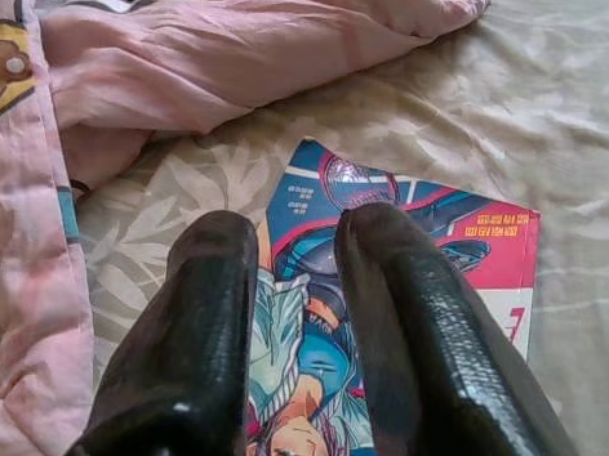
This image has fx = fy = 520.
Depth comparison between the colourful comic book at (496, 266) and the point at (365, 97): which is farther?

the point at (365, 97)

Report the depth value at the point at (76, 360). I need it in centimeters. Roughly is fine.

24 centimeters

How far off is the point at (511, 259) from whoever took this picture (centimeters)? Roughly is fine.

28 centimeters

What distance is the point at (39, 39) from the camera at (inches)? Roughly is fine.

12 inches

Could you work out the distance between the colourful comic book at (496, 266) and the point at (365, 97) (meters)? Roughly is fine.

0.15 meters

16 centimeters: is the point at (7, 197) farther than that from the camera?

yes

